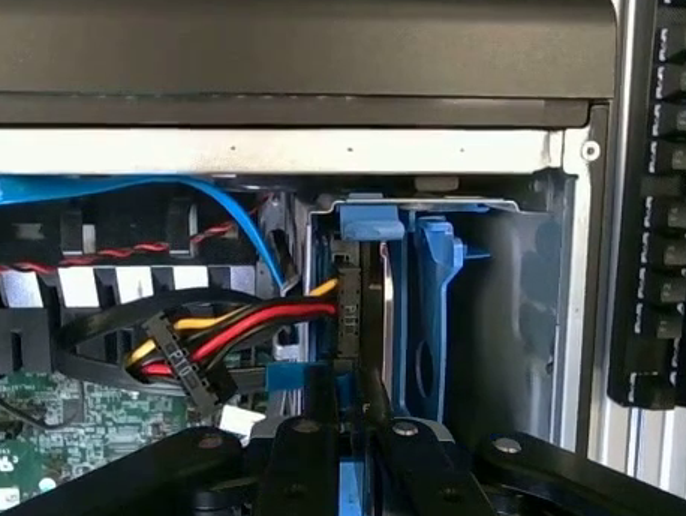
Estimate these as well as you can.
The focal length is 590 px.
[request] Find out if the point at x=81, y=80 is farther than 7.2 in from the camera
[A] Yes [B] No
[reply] B
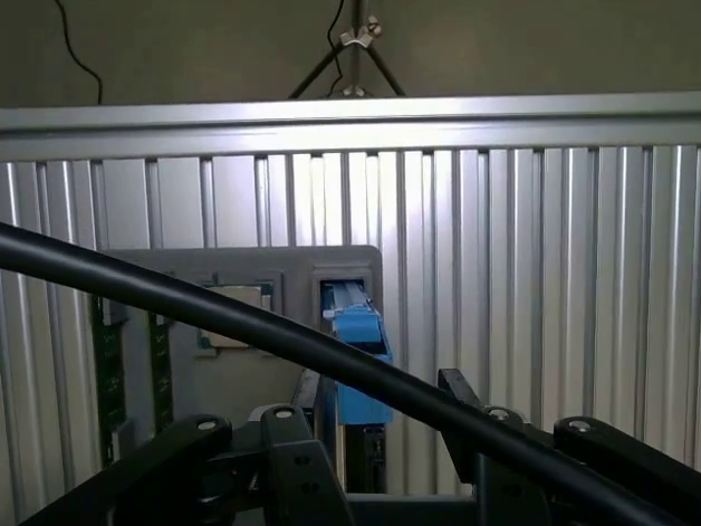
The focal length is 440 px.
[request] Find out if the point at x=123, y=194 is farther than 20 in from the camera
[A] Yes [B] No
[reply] B
